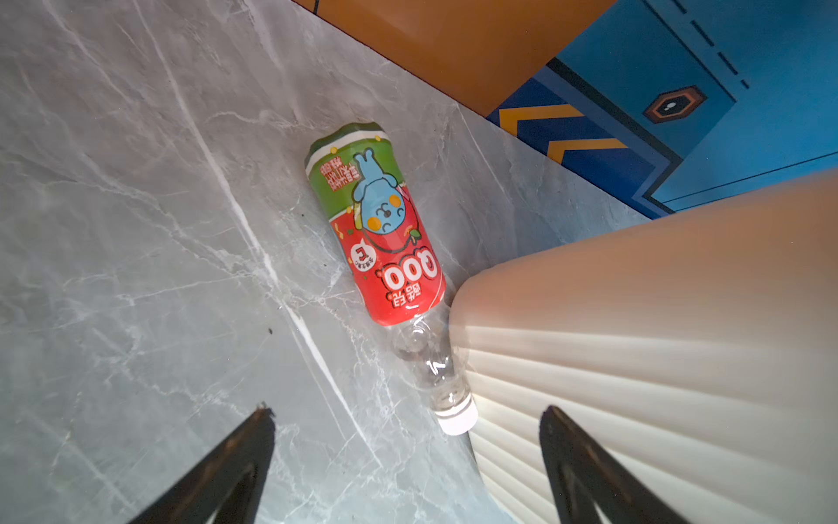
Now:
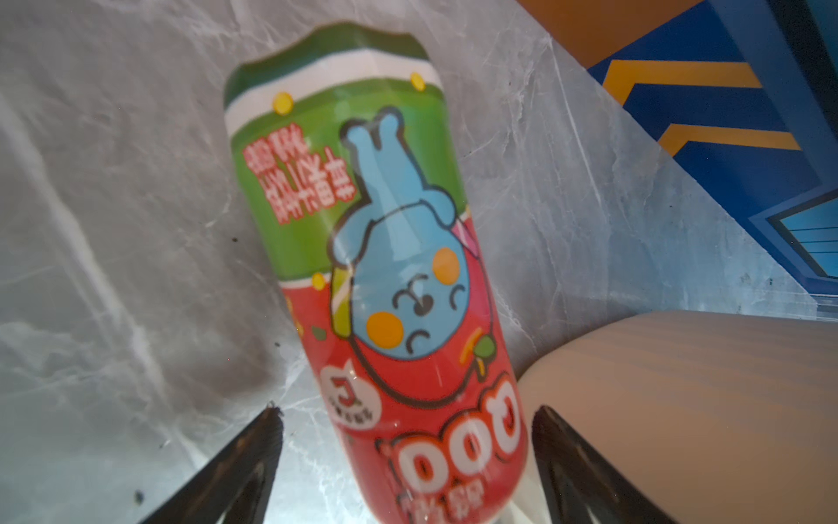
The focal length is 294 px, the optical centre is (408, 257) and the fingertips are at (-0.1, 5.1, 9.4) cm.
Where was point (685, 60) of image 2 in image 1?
[538, 105]
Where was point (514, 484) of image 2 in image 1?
[435, 291]
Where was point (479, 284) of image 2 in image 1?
[410, 210]
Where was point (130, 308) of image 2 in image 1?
[262, 245]
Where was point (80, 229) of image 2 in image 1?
[242, 212]
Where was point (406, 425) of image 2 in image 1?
[386, 261]
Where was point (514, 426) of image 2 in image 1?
[433, 268]
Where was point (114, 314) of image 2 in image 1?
[256, 247]
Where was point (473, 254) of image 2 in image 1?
[406, 199]
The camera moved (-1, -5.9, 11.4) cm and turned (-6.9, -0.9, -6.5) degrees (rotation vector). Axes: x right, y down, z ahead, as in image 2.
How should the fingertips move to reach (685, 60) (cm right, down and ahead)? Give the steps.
Match in image 1: (538, 105)
Lens distortion: small
Without the rotation = (538, 105) rotated by (6.9, 0.9, 6.5) degrees = (573, 73)
Shift in x = 573 - 685 = -112 px
Pixels from centre = 573 - 408 = 165 px
Depth = (focal length × move right - pixels from centre × move ahead) / shift = (294 × (-1) - 165 × 11.4) / (-112) = (-294 - 1881) / (-112) = -2175 / (-112) = 19.4 cm
Right of the camera ≈ 18.3 cm
Down from the camera ≈ -12.2 cm
Offset = (right, down, depth) - fingertips = (18.3, -12.2, 19.4) - (-0.1, 5.1, 9.4) = (18.4, -17.3, 10.0) cm
If I closed now, would that point be between the fingertips? no
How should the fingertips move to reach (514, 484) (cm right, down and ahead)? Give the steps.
Match in image 1: (435, 291)
Lens distortion: small
Without the rotation = (435, 291) rotated by (6.9, 0.9, 6.5) degrees = (437, 259)
Shift in y = 259 - 484 = -225 px
Pixels from centre = 259 - 257 = 2 px
Depth = (focal length × move down - pixels from centre × move ahead) / shift = (294 × (-5.9) - 2 × 11.4) / (-225) = (-1734.6 - 22.8) / (-225) = -1757.4 / (-225) = 7.8 cm
Right of the camera ≈ 2.8 cm
Down from the camera ≈ 5.6 cm
Offset = (right, down, depth) - fingertips = (2.8, 5.6, 7.8) - (-0.1, 5.1, 9.4) = (2.9, 0.5, -1.6) cm
If I closed now, would that point be between the fingertips? maybe
